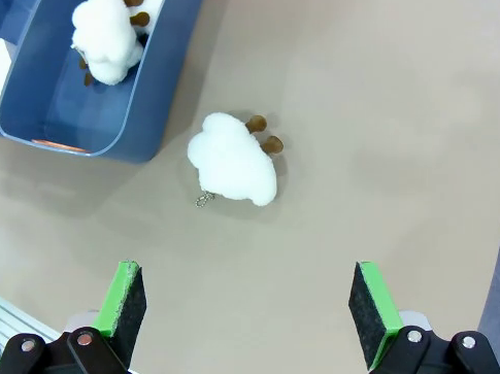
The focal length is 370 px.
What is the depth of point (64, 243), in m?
0.449
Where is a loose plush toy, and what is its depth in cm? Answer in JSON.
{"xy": [234, 158], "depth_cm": 36.3}
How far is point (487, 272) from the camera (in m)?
0.323
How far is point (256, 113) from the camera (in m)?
0.410
